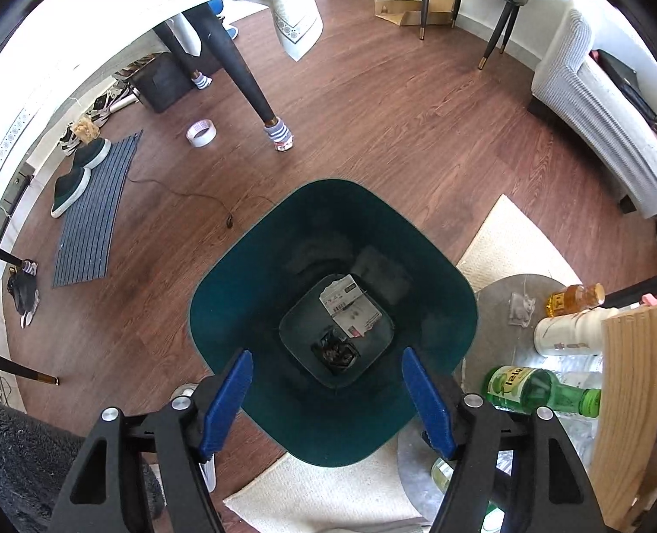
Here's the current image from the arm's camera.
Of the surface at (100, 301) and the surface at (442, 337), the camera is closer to the surface at (442, 337).
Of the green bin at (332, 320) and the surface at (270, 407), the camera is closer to the surface at (270, 407).
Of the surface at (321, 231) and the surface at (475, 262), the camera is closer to the surface at (321, 231).
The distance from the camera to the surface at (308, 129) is 632 mm.
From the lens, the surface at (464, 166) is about 580 mm away.
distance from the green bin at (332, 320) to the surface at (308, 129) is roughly 489 mm
